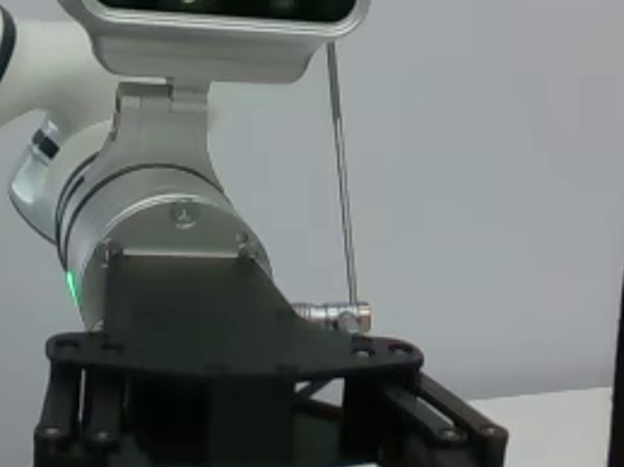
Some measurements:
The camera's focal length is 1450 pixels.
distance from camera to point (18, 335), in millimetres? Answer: 851 millimetres
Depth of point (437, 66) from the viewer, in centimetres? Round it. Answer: 84 centimetres
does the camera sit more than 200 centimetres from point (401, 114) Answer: No
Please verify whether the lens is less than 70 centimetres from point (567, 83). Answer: No
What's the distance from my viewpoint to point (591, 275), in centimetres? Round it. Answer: 87 centimetres
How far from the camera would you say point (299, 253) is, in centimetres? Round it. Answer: 86 centimetres
